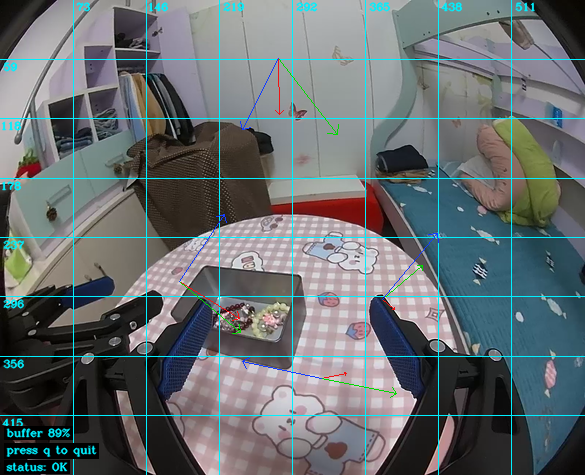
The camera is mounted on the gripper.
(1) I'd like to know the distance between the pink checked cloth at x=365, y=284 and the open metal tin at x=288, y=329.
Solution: About 0.158 metres.
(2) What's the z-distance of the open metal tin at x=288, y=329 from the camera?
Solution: About 0.221 metres.
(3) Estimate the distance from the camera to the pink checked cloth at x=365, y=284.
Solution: About 0.325 metres.
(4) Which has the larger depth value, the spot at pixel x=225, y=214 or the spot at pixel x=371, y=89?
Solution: The spot at pixel x=371, y=89.
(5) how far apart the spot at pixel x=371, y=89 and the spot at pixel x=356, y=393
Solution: About 1.622 metres.
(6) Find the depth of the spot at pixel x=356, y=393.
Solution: About 0.197 metres.
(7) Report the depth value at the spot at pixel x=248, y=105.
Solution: About 1.325 metres.
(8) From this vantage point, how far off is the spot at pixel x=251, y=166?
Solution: About 1.106 metres.
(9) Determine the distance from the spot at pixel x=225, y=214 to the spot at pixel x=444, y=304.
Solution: About 0.909 metres.
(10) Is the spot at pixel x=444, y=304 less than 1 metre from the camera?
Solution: Yes.
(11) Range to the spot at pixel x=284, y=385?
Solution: About 0.219 metres.
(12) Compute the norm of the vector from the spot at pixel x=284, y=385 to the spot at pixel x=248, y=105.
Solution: About 1.584 metres.
